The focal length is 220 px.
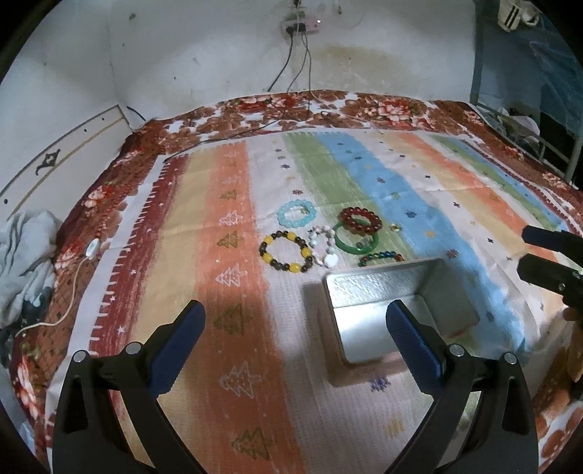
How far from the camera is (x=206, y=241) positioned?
34.0 centimetres

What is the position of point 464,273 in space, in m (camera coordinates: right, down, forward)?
(0.250, 0.048, 0.260)

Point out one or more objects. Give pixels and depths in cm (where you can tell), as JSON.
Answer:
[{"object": "green bangle", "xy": [355, 241]}, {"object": "white cable", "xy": [74, 288]}, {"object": "floral blanket", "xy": [328, 109], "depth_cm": 86.6}]

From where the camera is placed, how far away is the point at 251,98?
0.922 metres

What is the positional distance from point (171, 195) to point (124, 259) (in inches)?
7.94

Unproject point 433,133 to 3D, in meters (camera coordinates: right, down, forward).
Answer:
(0.625, -0.486, 0.787)

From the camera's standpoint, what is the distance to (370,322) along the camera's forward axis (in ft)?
0.762

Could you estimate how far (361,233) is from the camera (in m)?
0.346

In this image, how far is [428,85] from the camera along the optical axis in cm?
91.1

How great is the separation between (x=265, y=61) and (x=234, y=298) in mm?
1089

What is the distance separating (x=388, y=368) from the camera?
16.0cm

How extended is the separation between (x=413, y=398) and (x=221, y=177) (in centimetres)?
54.1

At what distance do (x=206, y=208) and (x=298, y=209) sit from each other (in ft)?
0.589

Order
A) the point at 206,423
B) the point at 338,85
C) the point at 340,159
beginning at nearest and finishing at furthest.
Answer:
the point at 206,423, the point at 340,159, the point at 338,85

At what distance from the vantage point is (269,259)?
0.305m

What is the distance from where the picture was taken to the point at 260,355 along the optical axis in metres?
0.205

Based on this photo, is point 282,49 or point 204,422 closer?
point 204,422

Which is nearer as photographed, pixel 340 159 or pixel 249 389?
pixel 249 389
